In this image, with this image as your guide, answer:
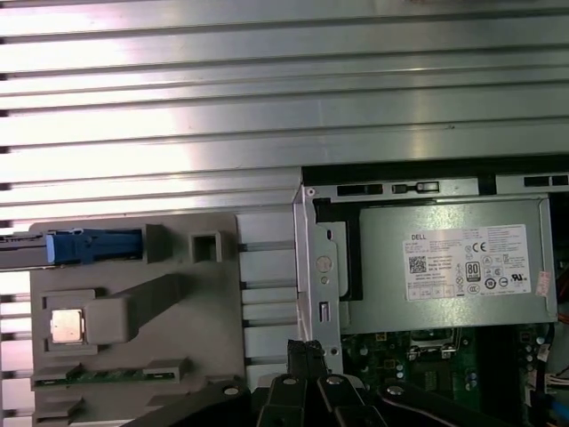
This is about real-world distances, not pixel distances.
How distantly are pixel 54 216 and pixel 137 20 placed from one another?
0.23 m

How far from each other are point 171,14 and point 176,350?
0.36 m

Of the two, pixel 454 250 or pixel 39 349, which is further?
pixel 39 349

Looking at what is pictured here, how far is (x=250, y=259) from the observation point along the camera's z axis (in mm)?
371

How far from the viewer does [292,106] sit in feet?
1.24

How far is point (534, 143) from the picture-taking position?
37.6cm

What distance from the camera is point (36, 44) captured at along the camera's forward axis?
1.241 ft

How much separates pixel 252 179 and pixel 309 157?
0.07 m

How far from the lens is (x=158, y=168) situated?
0.37 m

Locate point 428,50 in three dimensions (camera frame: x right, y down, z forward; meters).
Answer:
(0.157, -0.182, 0.379)

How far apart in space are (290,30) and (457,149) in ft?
0.73

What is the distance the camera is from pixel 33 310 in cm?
36.0

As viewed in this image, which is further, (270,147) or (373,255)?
(270,147)

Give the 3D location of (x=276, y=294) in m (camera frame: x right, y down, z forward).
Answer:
(-0.008, 0.080, 0.369)

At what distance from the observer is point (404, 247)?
0.21 m

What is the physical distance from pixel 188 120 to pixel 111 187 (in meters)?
0.11

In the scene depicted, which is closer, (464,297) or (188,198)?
(464,297)

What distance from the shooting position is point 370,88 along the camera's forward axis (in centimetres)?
37.8

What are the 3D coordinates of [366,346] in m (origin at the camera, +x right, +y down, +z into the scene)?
(0.081, 0.128, 0.347)

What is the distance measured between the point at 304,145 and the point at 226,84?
0.350 ft

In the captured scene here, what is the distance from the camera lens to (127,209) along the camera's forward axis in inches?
14.67
